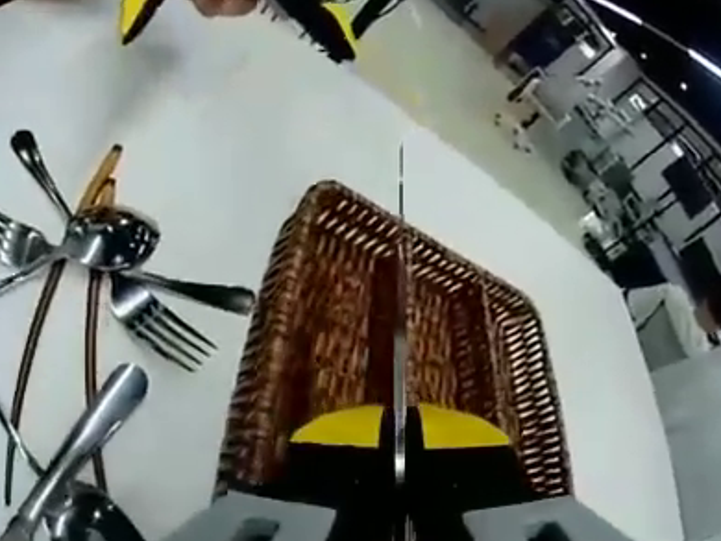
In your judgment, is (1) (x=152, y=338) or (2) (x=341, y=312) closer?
(1) (x=152, y=338)

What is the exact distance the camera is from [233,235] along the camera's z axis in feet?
0.87

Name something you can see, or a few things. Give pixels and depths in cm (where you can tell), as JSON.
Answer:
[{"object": "spoon", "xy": [106, 239], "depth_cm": 19.3}, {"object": "basket", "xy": [270, 353], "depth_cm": 17.9}, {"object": "thin knife", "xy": [402, 355]}, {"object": "table", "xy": [246, 106], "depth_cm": 34.2}]

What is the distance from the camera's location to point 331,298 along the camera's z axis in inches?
10.94

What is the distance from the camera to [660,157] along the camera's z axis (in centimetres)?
390.3

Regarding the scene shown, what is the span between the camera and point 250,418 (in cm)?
16.5

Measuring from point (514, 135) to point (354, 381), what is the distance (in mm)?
4157

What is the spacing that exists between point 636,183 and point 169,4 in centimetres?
545.7

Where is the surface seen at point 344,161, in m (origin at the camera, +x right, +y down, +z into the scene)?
(-0.017, -0.113, 0.396)

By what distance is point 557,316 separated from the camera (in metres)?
0.51

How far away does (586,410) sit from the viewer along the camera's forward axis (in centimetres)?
43.2

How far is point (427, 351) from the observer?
0.30 m

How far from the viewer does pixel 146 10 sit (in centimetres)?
16.8

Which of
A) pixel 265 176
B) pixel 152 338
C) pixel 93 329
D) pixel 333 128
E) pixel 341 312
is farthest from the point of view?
pixel 333 128

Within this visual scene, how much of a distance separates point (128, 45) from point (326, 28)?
21.1cm

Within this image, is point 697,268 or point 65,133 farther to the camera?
point 697,268

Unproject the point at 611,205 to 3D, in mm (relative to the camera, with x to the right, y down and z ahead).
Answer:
(3144, -759, 4161)

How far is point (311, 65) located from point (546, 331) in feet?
1.54
